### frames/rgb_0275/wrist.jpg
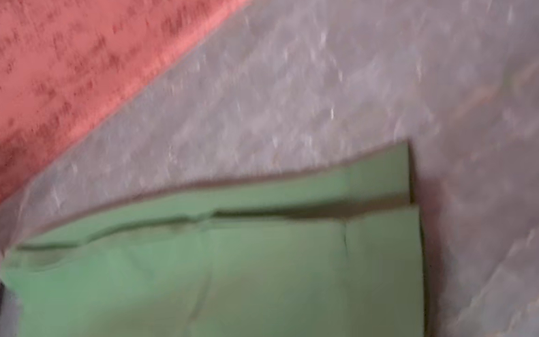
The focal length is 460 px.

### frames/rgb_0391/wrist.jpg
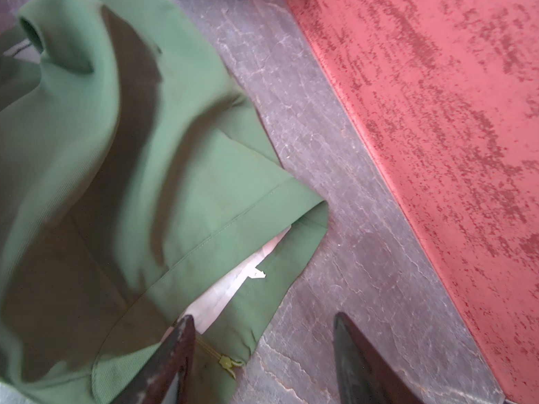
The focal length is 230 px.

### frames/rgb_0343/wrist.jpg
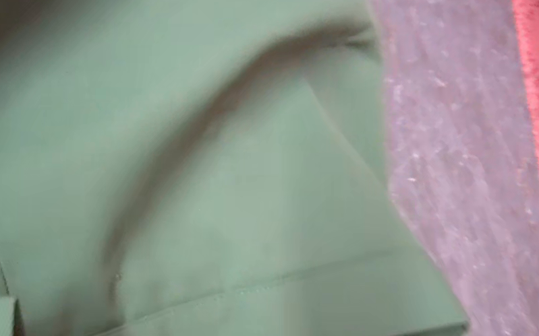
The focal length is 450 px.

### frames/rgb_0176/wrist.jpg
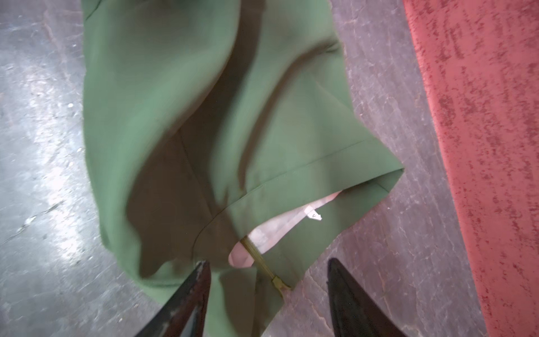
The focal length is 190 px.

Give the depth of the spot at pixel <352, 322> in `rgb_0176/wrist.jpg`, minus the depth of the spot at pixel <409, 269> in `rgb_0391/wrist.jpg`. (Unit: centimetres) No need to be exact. -28 cm
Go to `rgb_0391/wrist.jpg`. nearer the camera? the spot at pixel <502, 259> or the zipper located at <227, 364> The zipper located at <227, 364>
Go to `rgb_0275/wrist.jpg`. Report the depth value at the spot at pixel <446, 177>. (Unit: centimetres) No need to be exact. 24 cm
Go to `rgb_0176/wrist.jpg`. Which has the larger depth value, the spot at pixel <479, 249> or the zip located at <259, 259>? The spot at pixel <479, 249>
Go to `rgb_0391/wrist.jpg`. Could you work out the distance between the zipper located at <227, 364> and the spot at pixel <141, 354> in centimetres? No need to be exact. 8 cm
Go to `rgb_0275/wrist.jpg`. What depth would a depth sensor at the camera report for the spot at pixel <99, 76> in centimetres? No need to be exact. 49 cm
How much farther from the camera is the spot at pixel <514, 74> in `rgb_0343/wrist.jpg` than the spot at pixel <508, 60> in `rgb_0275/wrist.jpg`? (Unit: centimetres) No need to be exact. 18 cm
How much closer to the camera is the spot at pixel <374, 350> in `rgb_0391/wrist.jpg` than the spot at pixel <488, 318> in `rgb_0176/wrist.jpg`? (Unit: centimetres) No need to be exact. 24 cm
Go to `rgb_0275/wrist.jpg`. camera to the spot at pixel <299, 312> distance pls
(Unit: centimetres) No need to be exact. 25 cm
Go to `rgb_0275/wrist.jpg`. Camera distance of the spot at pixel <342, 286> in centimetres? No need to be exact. 24 cm
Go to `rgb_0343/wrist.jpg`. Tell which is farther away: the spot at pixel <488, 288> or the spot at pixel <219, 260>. The spot at pixel <488, 288>
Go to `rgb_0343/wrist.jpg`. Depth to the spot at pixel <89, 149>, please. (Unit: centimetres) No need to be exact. 18 cm
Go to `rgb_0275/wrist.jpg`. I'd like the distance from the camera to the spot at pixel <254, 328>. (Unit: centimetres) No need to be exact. 27 cm
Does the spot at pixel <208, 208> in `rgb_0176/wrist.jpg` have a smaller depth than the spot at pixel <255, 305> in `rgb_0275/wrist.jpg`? Yep
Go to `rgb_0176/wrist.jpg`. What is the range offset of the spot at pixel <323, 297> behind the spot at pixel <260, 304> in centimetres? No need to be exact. 3 cm
